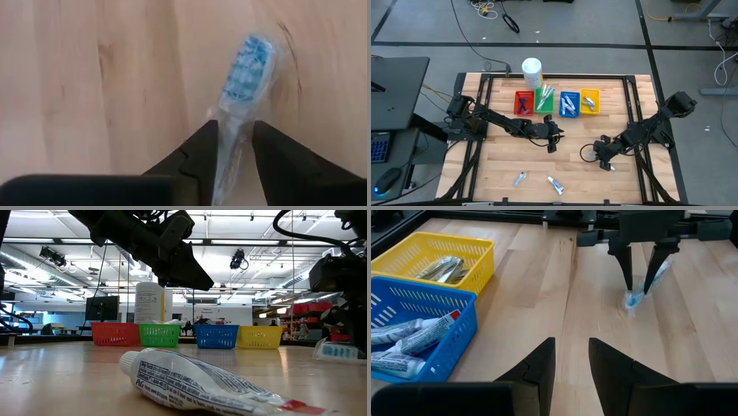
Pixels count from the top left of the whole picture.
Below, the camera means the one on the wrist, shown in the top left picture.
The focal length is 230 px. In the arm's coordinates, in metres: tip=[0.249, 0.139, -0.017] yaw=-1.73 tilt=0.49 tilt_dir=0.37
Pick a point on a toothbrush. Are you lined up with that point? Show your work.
Toothbrush: pixel (243, 77)
Spot straight below the gripper: (241, 128)
Error right in the image: about 0.005 m
Error up in the image: about 0.022 m
Image right, in the arm's axes = (cos(yaw), sin(yaw)) = (cos(-1.73), sin(-1.73)) = (-0.159, -0.987)
Image up, in the arm's axes = (-sin(yaw), cos(yaw)) = (0.987, -0.159)
Move = error right * image right + error up * image up = 0.005 * (-0.159, -0.987) + 0.022 * (0.987, -0.159) = (0.021, -0.008) m
New position = tip + move = (0.249, 0.139) + (0.021, -0.008) = (0.270, 0.131) m
Distance to move = sqrt(0.021^2 + (-0.008)^2) = 0.022 m
Lined up (within 0.02 m)? 0.022 >= 0.02, so no
